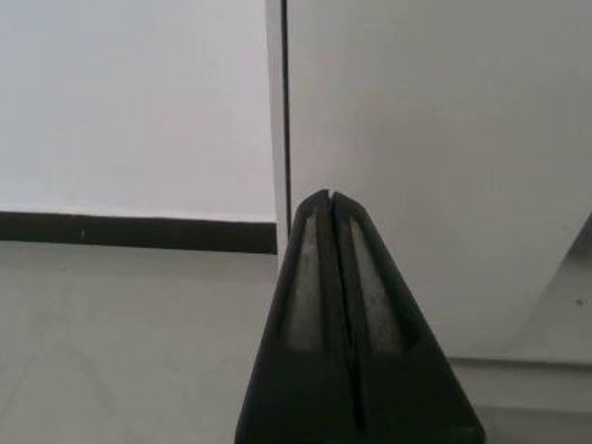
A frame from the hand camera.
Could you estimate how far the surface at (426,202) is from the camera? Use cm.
38 cm
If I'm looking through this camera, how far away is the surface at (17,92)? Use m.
0.65 m
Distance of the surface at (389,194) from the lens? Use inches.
15 in
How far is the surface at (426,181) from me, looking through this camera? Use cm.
37 cm
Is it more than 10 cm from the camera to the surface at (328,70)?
Yes
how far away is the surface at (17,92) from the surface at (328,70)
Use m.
0.55 m
